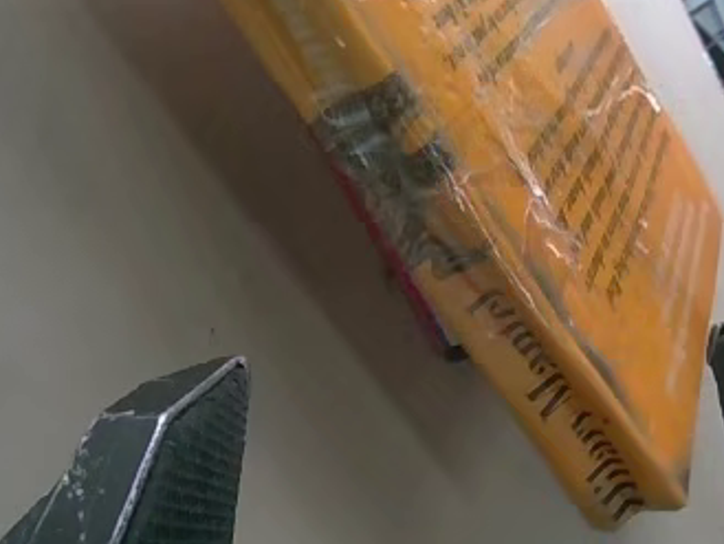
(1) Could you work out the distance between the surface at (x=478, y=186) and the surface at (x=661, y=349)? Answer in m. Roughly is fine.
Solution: around 0.08m
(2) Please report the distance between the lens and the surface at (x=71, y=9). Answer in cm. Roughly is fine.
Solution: around 17cm
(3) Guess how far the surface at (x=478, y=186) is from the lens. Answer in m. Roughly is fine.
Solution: around 0.16m
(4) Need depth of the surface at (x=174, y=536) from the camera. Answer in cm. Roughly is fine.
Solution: around 7cm
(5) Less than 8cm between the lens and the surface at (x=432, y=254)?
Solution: no
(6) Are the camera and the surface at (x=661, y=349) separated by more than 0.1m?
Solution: yes
